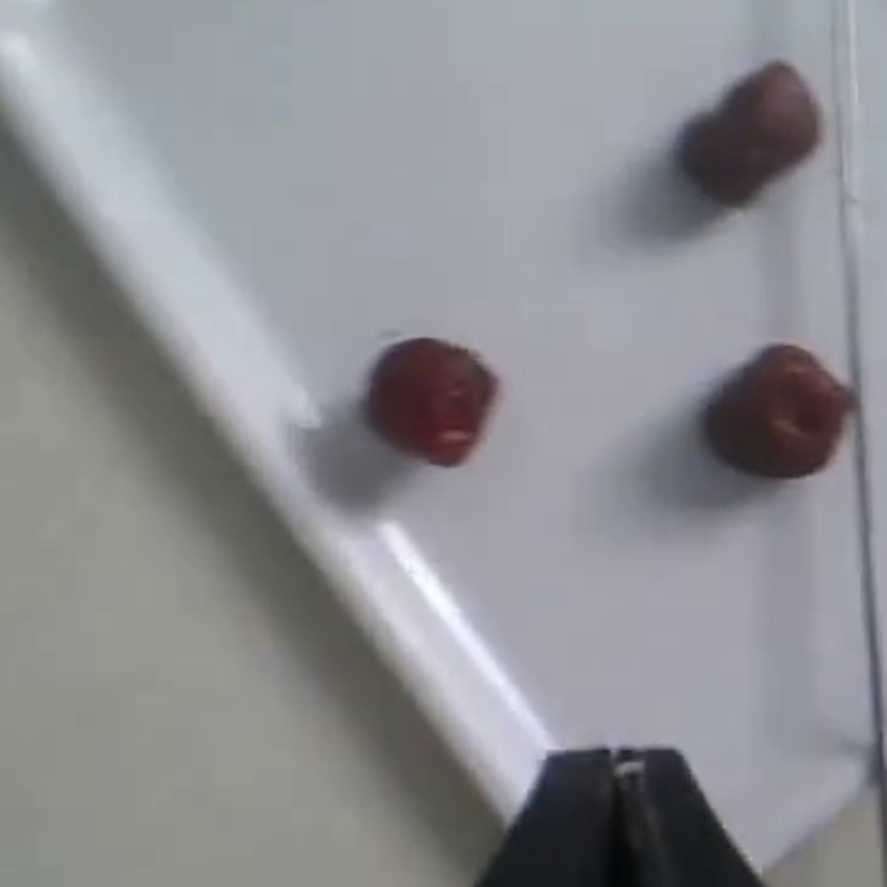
Seen from the wrist camera, if the thin metal skewer seen at [846, 40] were carried over to a box held by the gripper, which way would the thin metal skewer seen at [846, 40] move, right or left?
[A] right
[B] left
Answer: [B]
If someone accidentally deleted half the image and the thin metal skewer seen at [846, 40] vanished, which half went, right or left?
[A] right
[B] left
Answer: [A]
